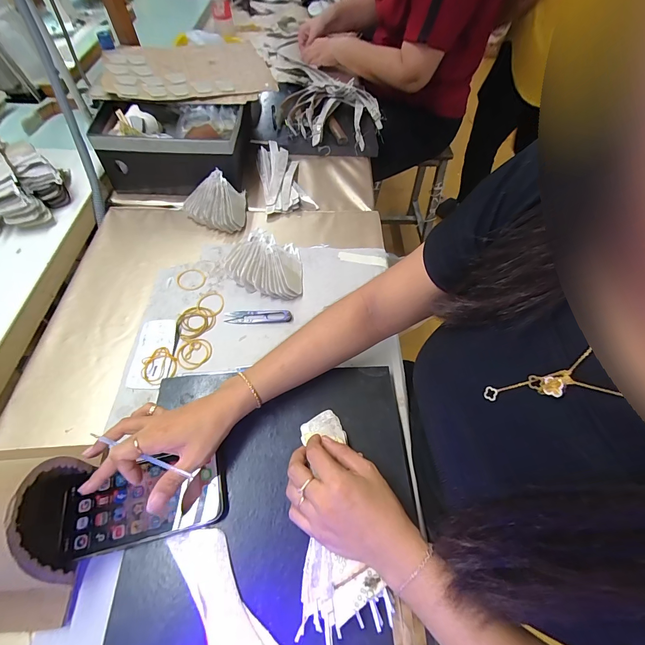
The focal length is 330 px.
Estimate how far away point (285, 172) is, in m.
0.680
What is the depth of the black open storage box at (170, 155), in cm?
64.8
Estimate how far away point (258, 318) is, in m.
0.505
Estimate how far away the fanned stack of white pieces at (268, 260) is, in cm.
55.1
